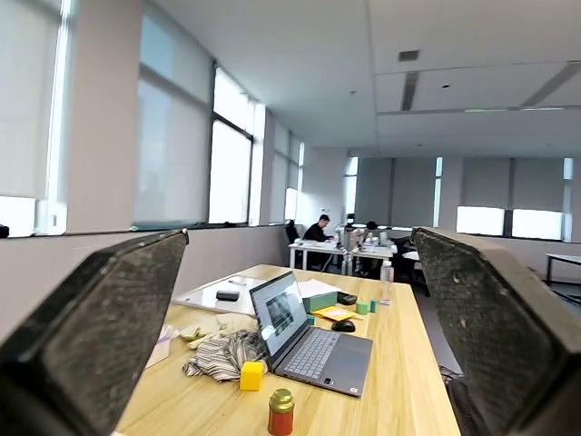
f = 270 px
### Which is farther out, the spot at (172, 266) or the spot at (81, 330)?
(1) the spot at (172, 266) (2) the spot at (81, 330)
1

### Estimate, in the real 3D scene, the distance from the spot at (498, 347) to the spot at (277, 291).
(1) 365 mm (2) 3731 mm (3) 1718 mm (4) 791 mm
4

### Guess how far the spot at (498, 347) is from the lens.
(1) 63 mm (2) 36 mm
1

